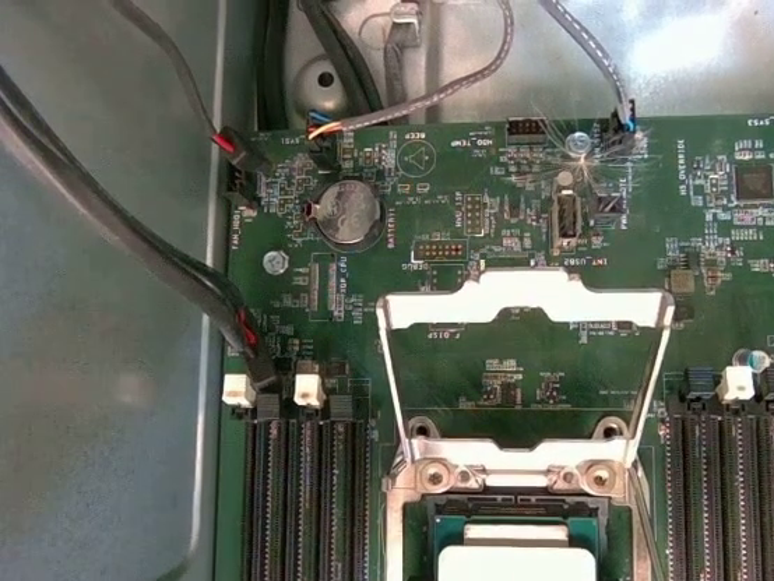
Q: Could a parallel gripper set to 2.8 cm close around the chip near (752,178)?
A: yes
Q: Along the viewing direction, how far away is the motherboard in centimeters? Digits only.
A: 16.2
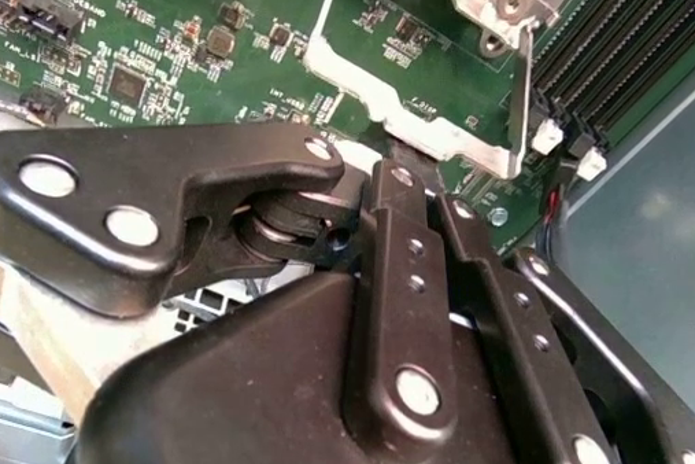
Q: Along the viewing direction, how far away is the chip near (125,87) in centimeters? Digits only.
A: 17.3
